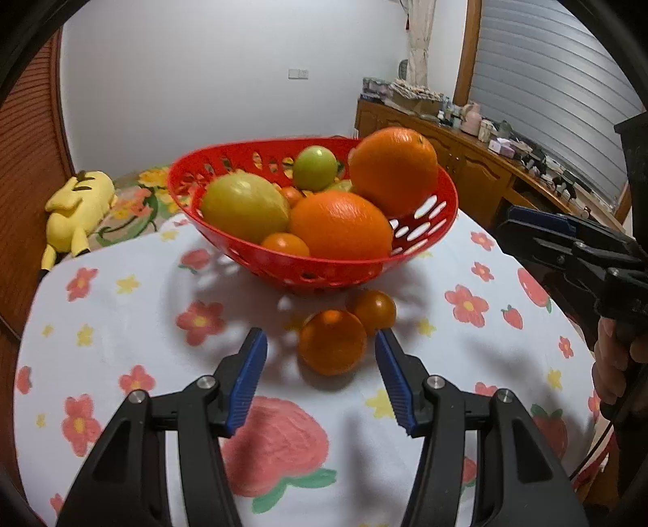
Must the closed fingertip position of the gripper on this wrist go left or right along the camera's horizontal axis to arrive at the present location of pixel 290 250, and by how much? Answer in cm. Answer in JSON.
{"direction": "left", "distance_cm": 2.1}

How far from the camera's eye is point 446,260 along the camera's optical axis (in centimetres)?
28.1

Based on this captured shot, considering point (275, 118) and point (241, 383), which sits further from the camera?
point (275, 118)

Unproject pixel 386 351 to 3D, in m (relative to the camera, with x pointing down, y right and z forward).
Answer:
(0.035, 0.027, 0.100)

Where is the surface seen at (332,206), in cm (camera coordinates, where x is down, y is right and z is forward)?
(-4.7, 0.8, 18.5)

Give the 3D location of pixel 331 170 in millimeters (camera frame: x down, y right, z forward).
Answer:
(-108, 10, 261)

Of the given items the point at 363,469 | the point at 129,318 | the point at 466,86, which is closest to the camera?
the point at 363,469

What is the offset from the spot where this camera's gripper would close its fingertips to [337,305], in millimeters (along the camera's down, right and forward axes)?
(-2, 14, 88)

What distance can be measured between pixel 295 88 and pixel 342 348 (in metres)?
2.163

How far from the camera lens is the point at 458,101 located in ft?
4.591

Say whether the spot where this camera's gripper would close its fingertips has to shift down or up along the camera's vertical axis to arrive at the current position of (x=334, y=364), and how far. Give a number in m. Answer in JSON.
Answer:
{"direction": "down", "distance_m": 0.026}

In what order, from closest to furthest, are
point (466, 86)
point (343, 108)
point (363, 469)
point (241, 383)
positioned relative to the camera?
point (241, 383), point (363, 469), point (466, 86), point (343, 108)

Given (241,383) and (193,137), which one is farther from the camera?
(193,137)

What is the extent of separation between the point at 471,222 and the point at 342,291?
285mm

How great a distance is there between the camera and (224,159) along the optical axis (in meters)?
0.240

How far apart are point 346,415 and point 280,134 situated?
2200 mm

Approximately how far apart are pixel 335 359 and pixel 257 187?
0.127 m

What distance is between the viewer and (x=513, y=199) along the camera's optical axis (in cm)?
99.7

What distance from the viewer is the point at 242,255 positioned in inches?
5.20

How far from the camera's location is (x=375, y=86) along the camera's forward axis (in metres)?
1.676

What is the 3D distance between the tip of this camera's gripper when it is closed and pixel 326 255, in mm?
68

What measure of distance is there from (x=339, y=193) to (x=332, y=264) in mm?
92

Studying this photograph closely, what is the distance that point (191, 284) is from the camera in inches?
8.49

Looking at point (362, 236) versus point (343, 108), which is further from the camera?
point (343, 108)

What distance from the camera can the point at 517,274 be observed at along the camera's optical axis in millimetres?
279

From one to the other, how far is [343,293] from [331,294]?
0.039ft

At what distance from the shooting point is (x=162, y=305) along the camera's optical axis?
19.4 cm
